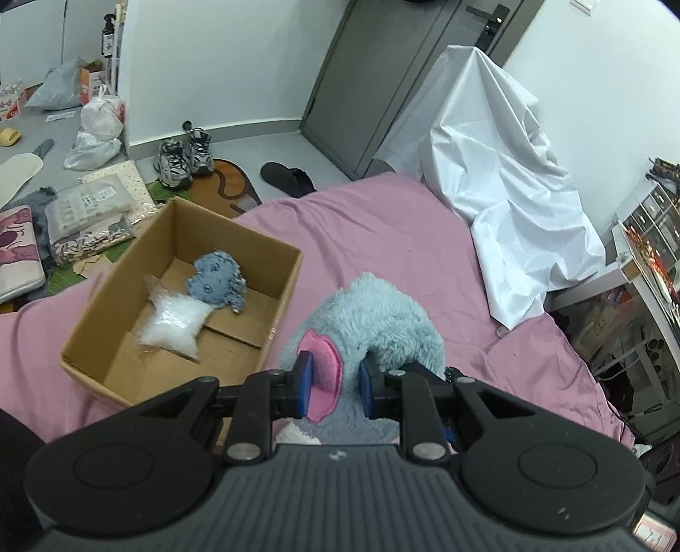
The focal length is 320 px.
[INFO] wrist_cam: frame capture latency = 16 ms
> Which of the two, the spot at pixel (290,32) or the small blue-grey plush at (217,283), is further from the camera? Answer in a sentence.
Between the small blue-grey plush at (217,283) and the spot at pixel (290,32), the one that lies farther from the camera is the spot at pixel (290,32).
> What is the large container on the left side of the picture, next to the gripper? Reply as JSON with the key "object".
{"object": "open cardboard box"}
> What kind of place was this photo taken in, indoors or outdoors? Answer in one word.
Indoors
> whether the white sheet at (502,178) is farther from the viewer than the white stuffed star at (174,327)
yes
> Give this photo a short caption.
Gripper over a fluffy plush
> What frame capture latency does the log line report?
The log line reports a frame capture latency of 16 ms.
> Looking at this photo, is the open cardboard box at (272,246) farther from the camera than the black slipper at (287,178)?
no
